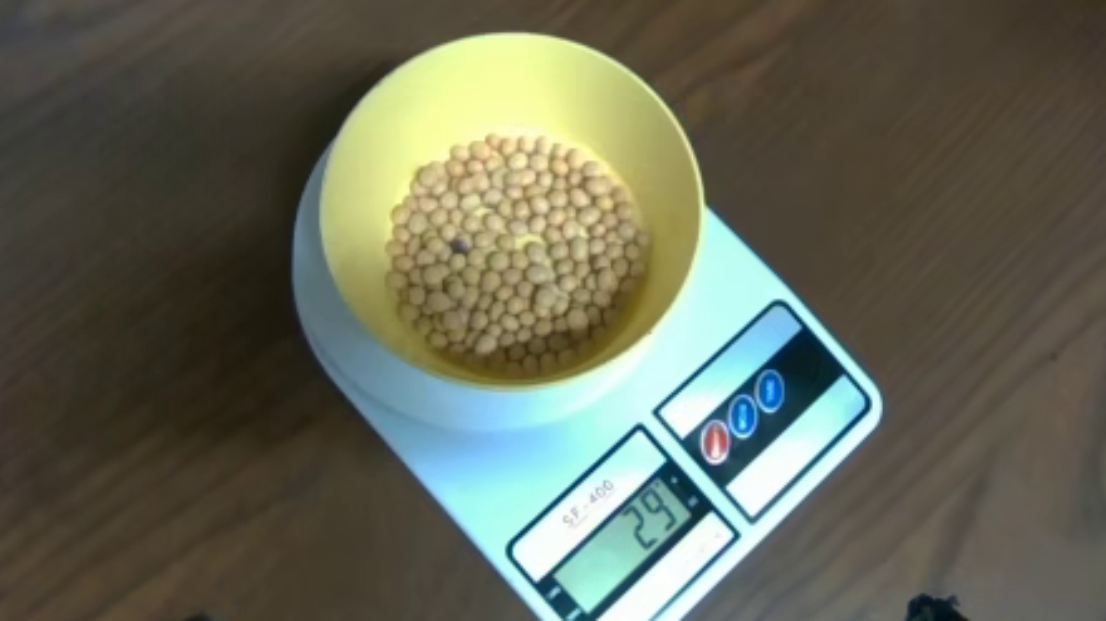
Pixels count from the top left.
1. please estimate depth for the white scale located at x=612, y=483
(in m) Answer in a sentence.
From the lens, the white scale located at x=612, y=483 is about 0.297 m away.
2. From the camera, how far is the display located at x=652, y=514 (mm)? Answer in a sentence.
From the lens, the display located at x=652, y=514 is about 297 mm away.
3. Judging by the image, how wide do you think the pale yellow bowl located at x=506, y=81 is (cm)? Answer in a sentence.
Measured across, the pale yellow bowl located at x=506, y=81 comes to 11.8 cm.
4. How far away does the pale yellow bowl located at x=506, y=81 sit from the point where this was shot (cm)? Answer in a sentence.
From the viewpoint of this photo, the pale yellow bowl located at x=506, y=81 is 28.1 cm away.
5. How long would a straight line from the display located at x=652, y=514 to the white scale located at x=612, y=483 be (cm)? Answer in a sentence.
The actual distance between the display located at x=652, y=514 and the white scale located at x=612, y=483 is close to 1.8 cm.
